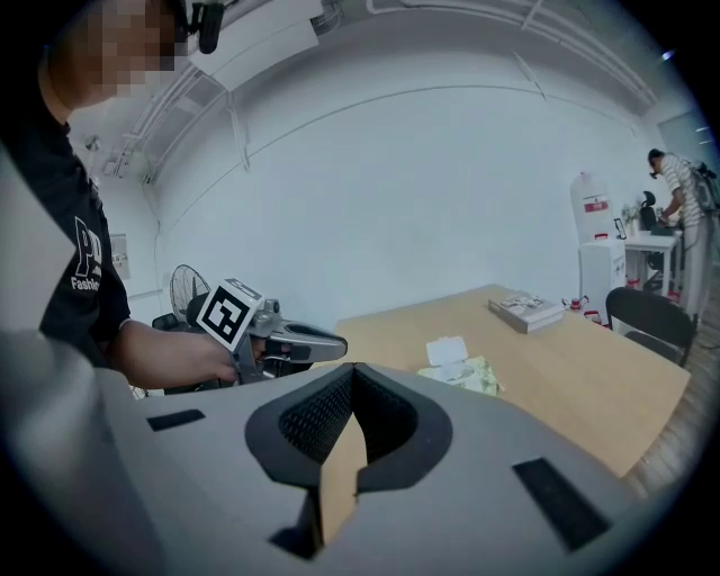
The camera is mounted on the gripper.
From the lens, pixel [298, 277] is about 1.106 m away.
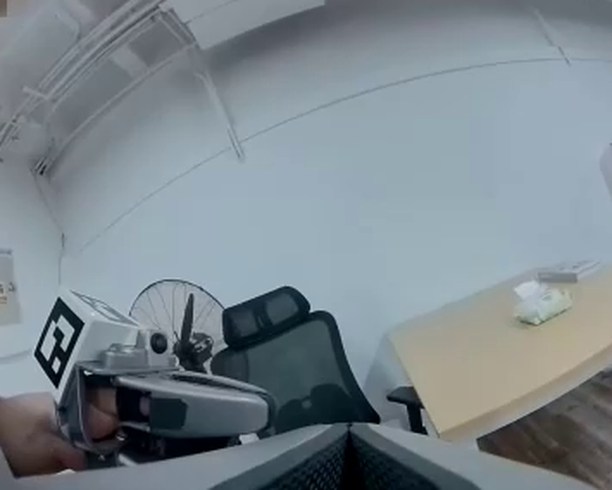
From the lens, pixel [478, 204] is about 1.339 m away.
